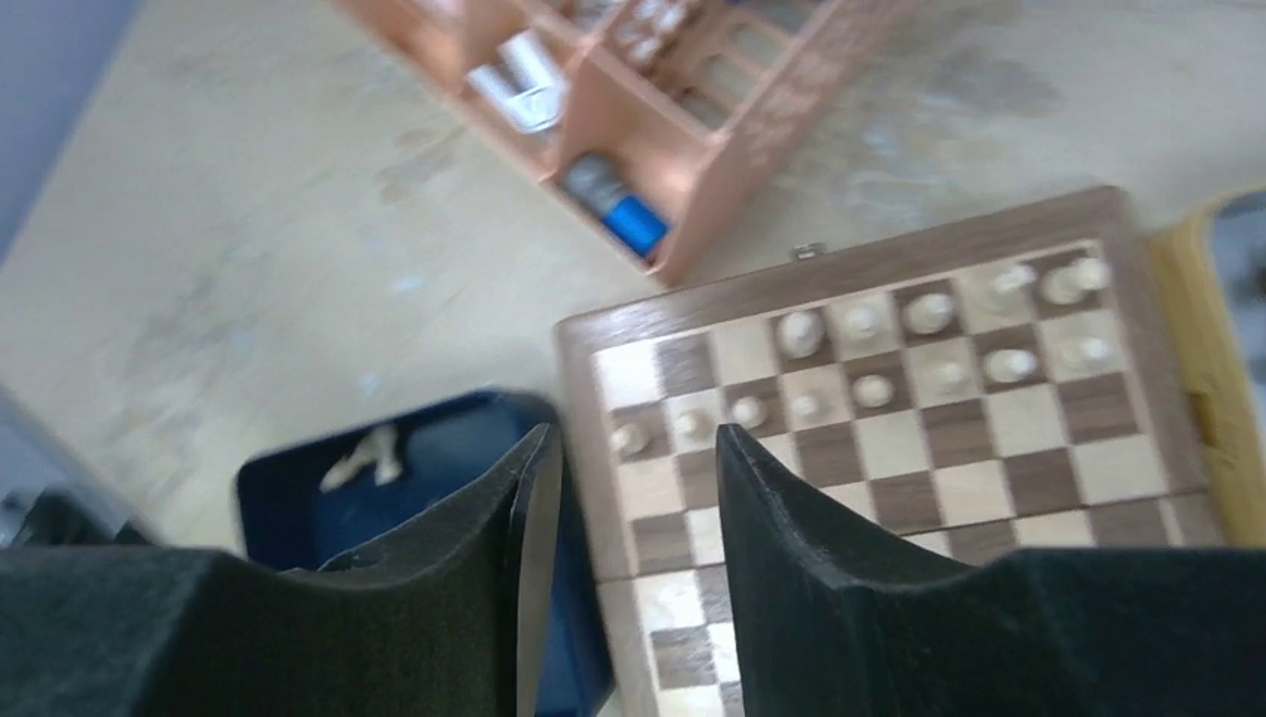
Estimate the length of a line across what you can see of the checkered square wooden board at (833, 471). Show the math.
Actual span ~ 28.6 cm
Edge pixels: (591, 532), (1176, 386)
Apparent span = sqrt((1176 - 591)**2 + (532 - 386)**2) = 603 px
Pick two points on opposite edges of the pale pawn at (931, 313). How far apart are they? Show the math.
Actual span ~ 2.2 cm
Edge pixels: (905, 313), (953, 313)
Apparent span = 953 - 905 = 48 px
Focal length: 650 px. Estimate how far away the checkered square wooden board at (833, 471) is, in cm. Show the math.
Distance = focal length * actual span / apparent span = 650 * 28.6 / 603 = 30.8 cm
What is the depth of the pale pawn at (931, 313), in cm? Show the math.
Distance = focal length * actual span / apparent span = 650 * 2.2 / 48 = 29.8 cm
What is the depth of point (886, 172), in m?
0.349
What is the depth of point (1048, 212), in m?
0.306
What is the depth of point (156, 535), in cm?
45.0
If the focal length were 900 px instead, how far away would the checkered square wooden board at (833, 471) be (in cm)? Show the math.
Distance = focal length * actual span / apparent span = 900 * 28.6 / 603 = 42.7 cm
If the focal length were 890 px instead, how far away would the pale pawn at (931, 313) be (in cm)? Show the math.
Distance = focal length * actual span / apparent span = 890 * 2.2 / 48 = 40.8 cm
